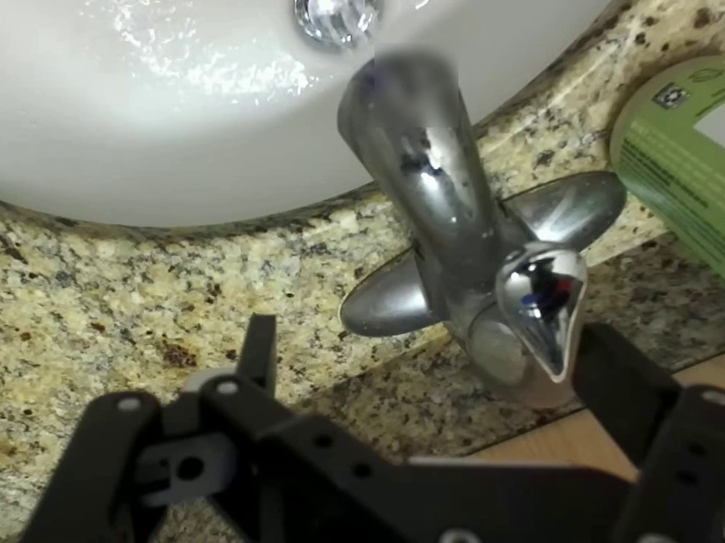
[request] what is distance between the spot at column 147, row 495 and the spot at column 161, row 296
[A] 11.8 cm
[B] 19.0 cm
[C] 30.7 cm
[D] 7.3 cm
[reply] [B]
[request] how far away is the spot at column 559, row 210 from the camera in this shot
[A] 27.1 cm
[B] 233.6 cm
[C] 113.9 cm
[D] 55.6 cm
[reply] [A]
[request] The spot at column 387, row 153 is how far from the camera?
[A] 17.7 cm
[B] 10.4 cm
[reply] [A]
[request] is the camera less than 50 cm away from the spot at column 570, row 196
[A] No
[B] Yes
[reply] [B]
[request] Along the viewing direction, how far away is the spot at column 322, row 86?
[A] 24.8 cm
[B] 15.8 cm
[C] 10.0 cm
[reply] [A]
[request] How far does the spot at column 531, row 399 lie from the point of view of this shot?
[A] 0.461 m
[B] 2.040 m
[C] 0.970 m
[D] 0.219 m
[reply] [D]
